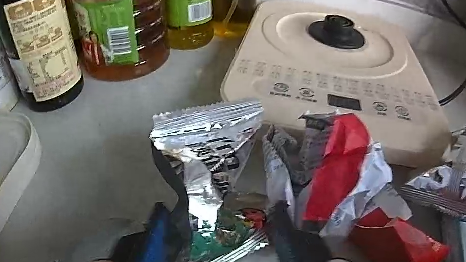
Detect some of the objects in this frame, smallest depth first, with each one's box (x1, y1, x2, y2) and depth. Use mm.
- crumpled red wrapper: [303, 114, 370, 222], 120 mm
- beige induction cooker: [221, 1, 450, 167], 236 mm

